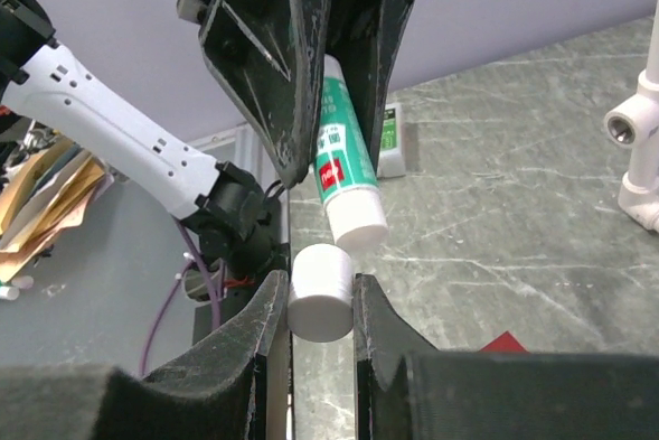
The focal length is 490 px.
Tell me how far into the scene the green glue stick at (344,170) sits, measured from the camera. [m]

about 0.15 m

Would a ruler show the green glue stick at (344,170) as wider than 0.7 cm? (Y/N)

Y

